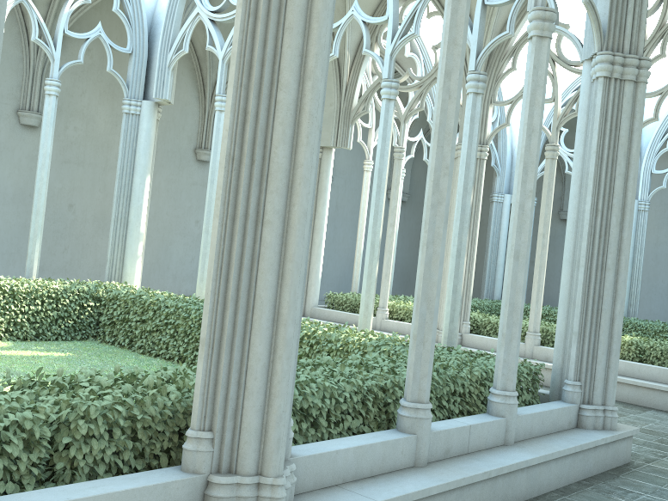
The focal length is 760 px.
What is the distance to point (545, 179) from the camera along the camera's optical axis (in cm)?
1308

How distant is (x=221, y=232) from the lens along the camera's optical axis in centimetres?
405

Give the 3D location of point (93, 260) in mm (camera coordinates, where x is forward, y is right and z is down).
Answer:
(17547, -5503, 234)

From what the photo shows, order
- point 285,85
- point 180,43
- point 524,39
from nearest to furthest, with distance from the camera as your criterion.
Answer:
point 285,85 → point 180,43 → point 524,39

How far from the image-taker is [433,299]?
17.9ft

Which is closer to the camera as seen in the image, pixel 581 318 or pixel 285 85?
pixel 285 85

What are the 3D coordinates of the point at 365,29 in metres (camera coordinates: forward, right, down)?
(9.94, 0.42, -2.89)

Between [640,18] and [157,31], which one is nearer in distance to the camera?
[640,18]

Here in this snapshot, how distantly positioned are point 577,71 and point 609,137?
5884 mm

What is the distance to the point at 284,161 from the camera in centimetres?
407

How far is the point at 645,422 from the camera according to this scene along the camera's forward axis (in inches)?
397

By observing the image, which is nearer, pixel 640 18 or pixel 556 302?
pixel 640 18

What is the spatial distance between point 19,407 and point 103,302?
26.4 ft

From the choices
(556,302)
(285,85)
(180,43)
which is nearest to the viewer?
(285,85)

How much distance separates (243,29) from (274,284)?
1368mm

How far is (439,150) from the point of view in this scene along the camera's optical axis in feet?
17.9

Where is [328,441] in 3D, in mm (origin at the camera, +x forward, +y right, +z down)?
(4973, -33, 1240)

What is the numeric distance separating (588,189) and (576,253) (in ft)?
2.17

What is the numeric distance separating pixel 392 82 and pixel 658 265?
17.5 m

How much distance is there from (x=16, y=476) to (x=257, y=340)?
1.32m

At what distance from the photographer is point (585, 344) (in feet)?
24.5

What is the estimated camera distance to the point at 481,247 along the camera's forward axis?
93.2ft

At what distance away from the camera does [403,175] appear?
62.1 feet
